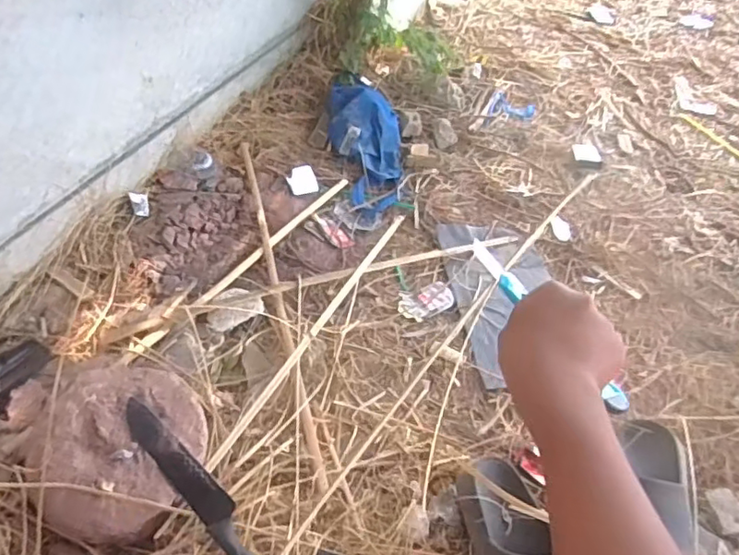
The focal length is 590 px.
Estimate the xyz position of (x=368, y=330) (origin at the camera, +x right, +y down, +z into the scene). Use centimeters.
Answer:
(-0.3, 9.1, 103.4)

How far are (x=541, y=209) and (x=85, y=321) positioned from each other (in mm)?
929

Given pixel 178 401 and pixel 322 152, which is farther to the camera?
pixel 322 152

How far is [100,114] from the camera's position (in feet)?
3.148

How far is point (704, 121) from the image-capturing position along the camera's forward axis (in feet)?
5.349

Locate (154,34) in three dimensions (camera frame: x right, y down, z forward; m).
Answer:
(-0.376, -0.424, 0.992)

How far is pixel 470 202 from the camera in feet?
4.236

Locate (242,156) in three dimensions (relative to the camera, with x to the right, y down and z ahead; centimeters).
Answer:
(-28.2, -26.8, 127.7)

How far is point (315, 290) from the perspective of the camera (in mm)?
1079

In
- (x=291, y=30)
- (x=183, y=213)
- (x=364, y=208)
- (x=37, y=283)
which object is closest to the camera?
(x=37, y=283)

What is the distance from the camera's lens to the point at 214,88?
49.50 inches

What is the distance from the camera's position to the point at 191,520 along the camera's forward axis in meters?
0.749

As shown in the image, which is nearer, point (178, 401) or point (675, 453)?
point (178, 401)

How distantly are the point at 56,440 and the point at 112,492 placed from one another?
3.68 inches

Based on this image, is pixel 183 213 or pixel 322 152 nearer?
pixel 183 213

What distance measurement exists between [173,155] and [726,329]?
3.654 ft

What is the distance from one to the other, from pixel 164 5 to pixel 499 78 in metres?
1.006

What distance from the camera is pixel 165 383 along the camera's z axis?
78.9 centimetres

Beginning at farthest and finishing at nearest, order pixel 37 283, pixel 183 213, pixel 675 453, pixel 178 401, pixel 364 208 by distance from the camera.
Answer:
pixel 364 208
pixel 183 213
pixel 37 283
pixel 675 453
pixel 178 401

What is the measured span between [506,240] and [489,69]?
0.702 meters

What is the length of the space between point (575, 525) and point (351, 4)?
1.427 metres

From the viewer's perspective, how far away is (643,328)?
1.099 meters

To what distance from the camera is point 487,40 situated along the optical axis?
180.2 cm
